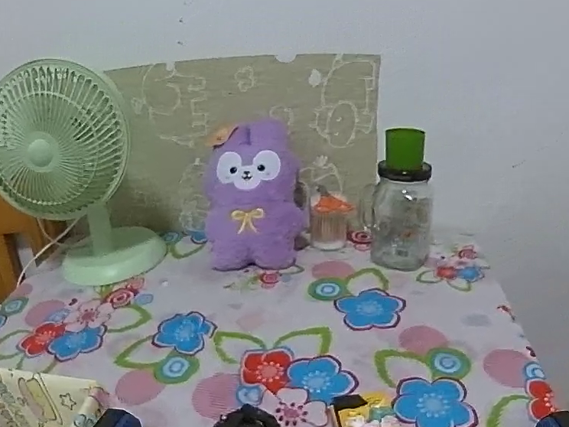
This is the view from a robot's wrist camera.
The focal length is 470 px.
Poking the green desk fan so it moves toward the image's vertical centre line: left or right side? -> left
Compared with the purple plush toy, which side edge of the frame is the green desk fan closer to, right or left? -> left
